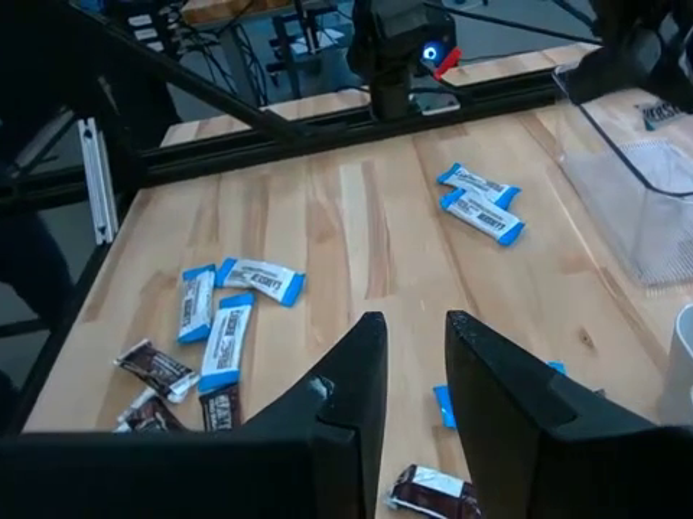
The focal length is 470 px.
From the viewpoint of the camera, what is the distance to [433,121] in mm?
615

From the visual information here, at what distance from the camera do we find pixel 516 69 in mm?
691

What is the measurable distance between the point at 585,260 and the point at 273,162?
411mm

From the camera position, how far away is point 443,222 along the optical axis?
472mm

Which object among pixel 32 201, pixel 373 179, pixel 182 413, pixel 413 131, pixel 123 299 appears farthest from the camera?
pixel 32 201

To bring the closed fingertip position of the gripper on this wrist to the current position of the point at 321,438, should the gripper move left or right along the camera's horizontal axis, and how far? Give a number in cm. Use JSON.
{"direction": "left", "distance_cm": 2.1}

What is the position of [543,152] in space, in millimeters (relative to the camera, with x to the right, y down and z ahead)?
(230, -125, 530)

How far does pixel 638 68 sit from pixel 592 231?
0.479 feet

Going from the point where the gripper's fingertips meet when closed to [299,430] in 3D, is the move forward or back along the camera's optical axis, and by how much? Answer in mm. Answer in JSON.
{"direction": "back", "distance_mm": 50}

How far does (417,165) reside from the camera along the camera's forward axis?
56.3 cm

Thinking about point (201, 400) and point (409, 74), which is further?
point (409, 74)

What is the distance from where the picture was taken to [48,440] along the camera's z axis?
0.121 ft

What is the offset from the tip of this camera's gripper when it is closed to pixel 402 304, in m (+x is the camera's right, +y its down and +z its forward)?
(0.030, 0.021, 0.295)

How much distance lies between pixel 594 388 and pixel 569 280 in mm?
104

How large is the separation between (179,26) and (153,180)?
4.199 feet

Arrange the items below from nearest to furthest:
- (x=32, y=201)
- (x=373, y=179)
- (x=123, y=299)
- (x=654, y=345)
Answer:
(x=654, y=345) < (x=123, y=299) < (x=373, y=179) < (x=32, y=201)

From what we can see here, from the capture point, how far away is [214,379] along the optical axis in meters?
0.38

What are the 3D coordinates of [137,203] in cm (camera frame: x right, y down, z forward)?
(-26.9, -7.2, 62.9)

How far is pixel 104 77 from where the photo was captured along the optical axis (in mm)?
567

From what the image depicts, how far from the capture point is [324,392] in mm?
68

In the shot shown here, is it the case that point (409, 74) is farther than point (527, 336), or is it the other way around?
point (409, 74)

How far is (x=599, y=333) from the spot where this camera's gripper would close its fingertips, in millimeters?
291

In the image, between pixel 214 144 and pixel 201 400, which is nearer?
pixel 201 400

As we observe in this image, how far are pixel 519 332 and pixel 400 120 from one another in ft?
1.18

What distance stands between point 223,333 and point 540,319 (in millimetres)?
263

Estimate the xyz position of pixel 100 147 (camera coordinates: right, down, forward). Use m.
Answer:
(-0.298, -0.136, 0.592)

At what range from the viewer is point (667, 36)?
0.32 metres
